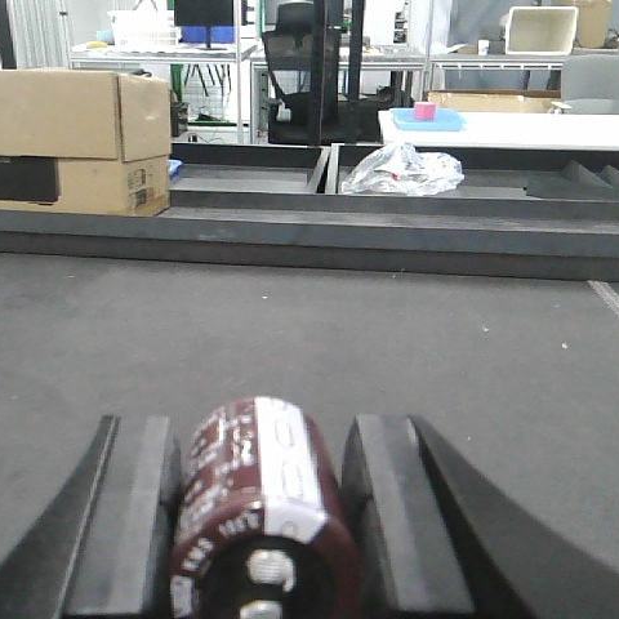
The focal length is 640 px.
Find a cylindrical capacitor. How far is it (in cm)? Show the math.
Location: (266, 548)
Edge pixels: (181, 508), (342, 508)
Size in pixels = 342 - 181 = 161 px
Physical size ~ 2.4 cm
Depth = focal length * physical size / size in pixels = 640 * 2.4 / 161 = 9.5 cm
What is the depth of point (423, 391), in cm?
68.8
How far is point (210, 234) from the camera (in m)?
0.949
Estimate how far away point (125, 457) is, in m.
0.097
